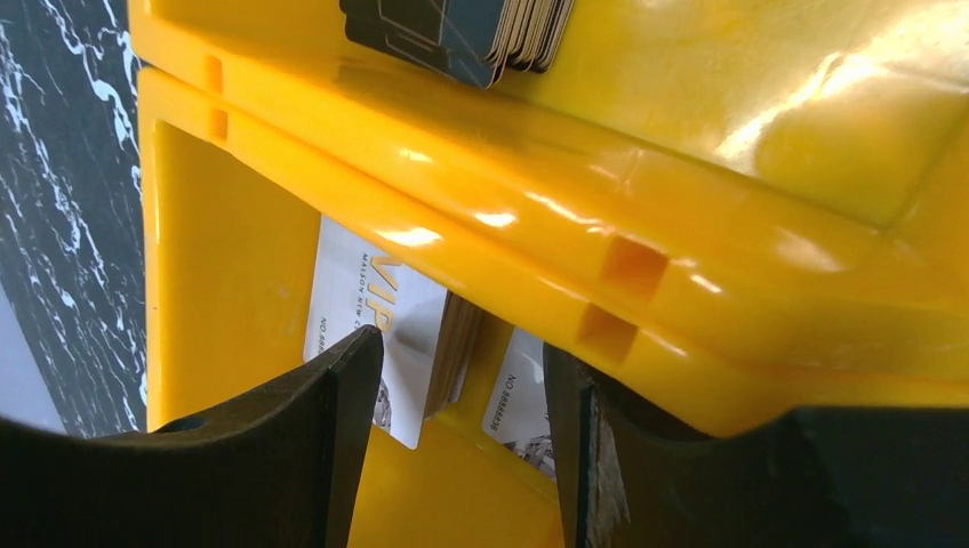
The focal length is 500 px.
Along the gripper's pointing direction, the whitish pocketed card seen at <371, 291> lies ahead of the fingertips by 1.4 centimeters.
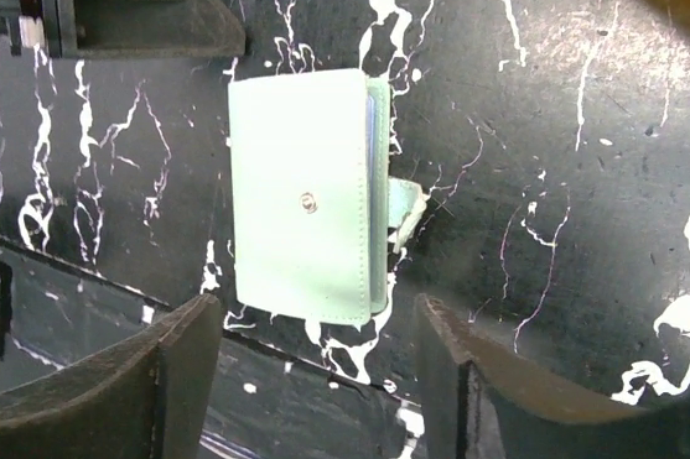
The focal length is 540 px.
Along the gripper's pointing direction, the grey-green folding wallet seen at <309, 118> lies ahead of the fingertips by 9.6 centimeters.
